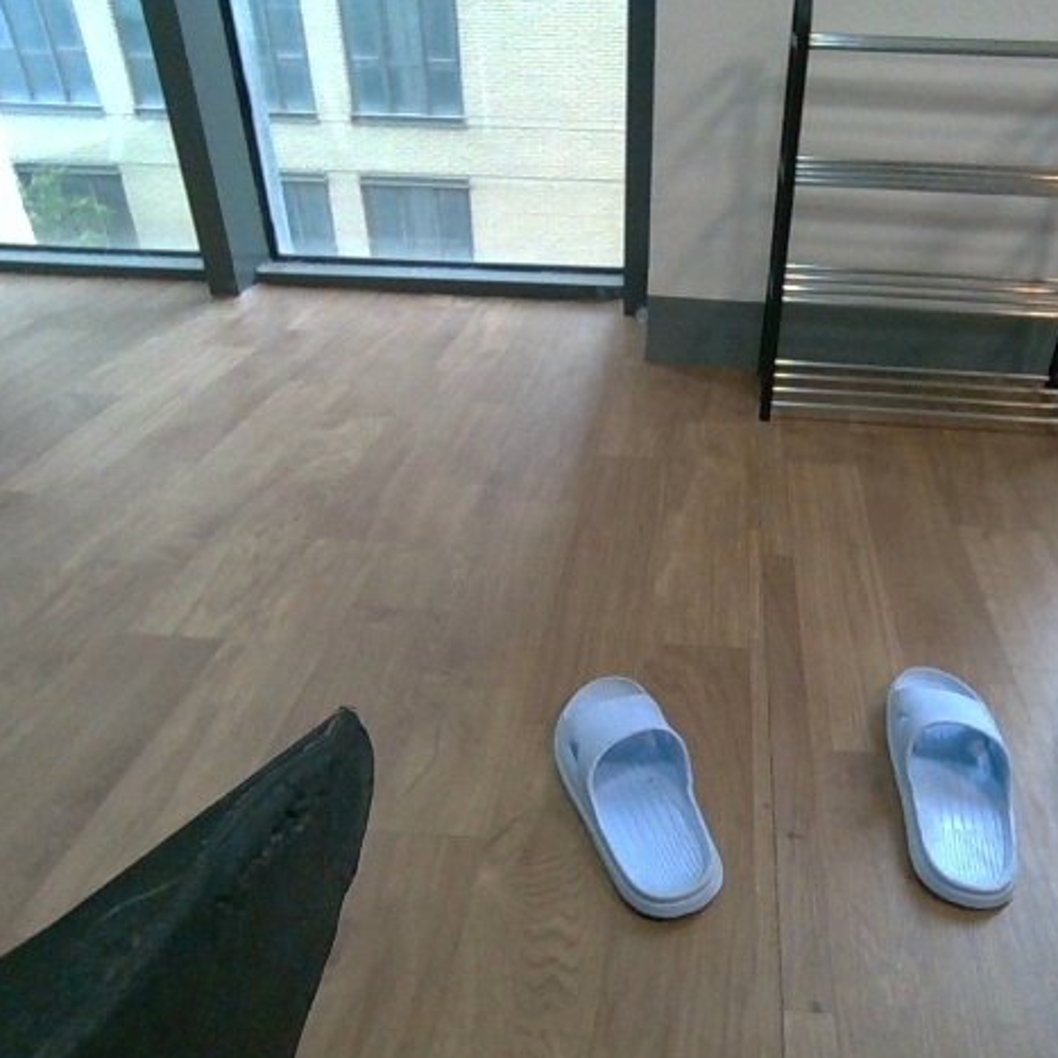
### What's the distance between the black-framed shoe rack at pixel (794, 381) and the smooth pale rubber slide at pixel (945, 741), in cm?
Around 85.1 cm, point to point.

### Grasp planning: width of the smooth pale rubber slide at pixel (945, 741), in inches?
My estimate is 3.7 in.

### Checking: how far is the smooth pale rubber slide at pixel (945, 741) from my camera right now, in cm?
Roughly 76.9 cm from the viewpoint.

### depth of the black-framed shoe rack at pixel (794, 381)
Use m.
That's 1.495 m.

